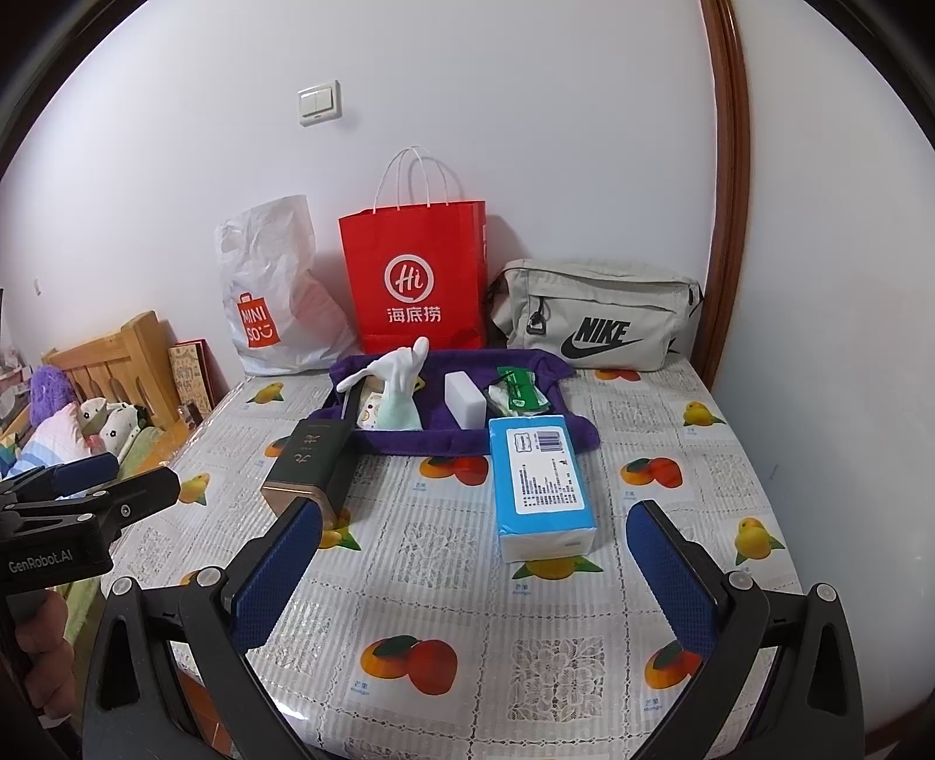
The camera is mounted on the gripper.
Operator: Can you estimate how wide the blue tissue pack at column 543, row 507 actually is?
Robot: 8.5 cm.
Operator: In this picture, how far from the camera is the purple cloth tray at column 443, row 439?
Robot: 43.3 cm.
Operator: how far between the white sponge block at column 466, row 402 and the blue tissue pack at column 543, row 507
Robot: 18.5 cm.
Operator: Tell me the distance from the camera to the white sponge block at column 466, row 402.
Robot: 45.3 cm.
